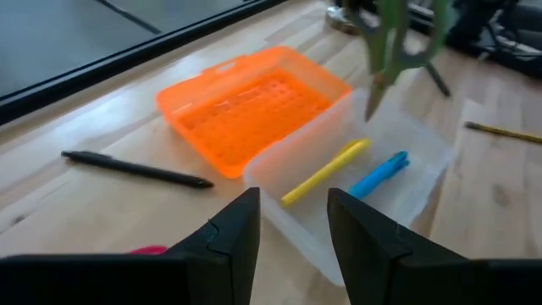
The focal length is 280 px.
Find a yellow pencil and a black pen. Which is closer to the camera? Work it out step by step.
Yellow pencil: at (356, 145), depth: about 31.7 cm
Black pen: at (91, 158), depth: about 25.5 cm
Compare the depths: 25.5 < 31.7
Answer: black pen
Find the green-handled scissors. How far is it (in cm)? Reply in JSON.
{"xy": [386, 35], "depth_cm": 19.1}
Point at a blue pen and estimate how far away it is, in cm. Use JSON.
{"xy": [388, 169], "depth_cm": 29.9}
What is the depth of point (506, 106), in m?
0.458
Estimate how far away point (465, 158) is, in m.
0.352
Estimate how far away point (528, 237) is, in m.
0.285
